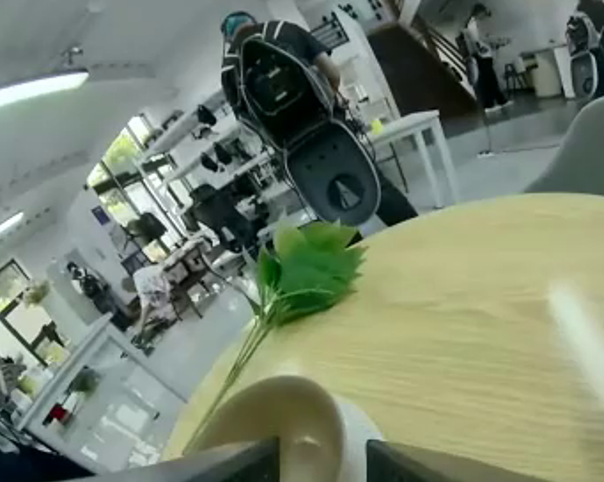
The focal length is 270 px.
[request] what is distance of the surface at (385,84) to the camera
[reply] Close to 4.286m.
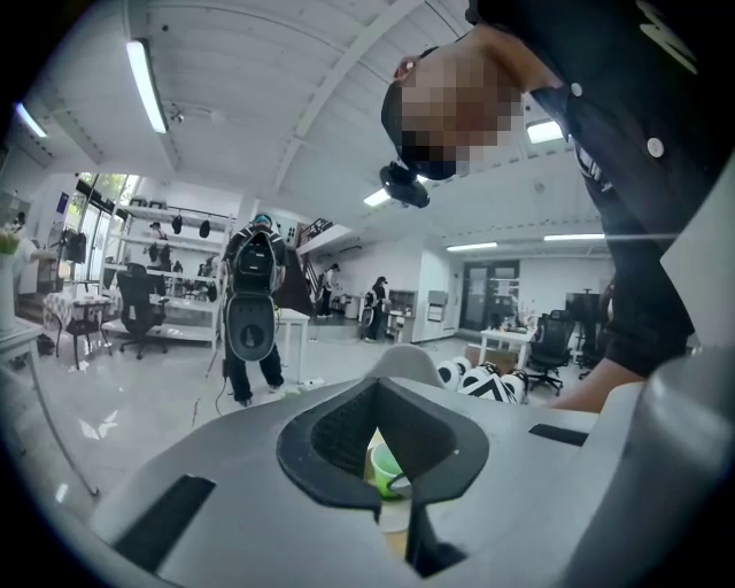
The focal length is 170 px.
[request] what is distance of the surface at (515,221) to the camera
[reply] Close to 2.830m.
